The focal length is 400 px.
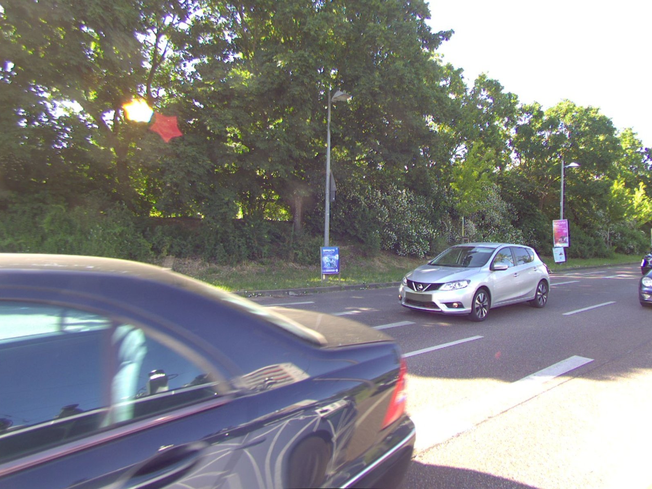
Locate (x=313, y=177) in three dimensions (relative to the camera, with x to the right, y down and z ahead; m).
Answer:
(-0.43, -2.32, 14.57)

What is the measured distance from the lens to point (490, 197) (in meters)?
26.7

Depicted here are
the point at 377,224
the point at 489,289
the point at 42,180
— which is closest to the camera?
the point at 489,289

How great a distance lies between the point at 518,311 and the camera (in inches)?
345

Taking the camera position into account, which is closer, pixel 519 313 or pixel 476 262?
pixel 519 313

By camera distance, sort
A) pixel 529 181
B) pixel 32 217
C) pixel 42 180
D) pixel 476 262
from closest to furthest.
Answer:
pixel 476 262, pixel 32 217, pixel 42 180, pixel 529 181

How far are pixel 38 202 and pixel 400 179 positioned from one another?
17037 mm

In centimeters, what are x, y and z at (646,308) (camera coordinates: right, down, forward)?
(737, 142, 914)

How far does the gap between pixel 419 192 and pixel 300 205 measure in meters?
10.6

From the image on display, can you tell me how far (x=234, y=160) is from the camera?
44.2ft

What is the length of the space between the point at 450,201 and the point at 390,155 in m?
11.7

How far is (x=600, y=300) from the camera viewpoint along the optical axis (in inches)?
403

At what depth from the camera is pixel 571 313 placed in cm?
843

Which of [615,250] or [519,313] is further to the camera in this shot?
[615,250]

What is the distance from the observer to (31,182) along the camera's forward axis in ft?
47.8

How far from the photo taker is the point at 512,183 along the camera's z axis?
2964 centimetres

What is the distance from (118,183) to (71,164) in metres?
1.73

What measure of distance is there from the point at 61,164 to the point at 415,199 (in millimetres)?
17337

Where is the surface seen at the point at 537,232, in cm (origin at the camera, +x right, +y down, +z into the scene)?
(1499, -81, 2834)

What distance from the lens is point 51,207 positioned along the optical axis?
1267 cm

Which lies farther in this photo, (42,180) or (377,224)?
(377,224)

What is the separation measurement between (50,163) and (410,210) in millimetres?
16313

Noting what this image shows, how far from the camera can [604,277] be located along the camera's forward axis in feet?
55.7
